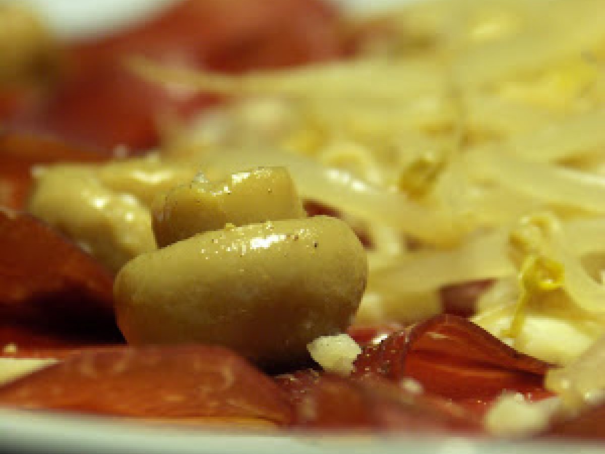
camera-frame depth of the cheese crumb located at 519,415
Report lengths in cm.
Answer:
Roughly 13.9 cm
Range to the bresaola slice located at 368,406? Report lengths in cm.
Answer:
Roughly 13.4 cm
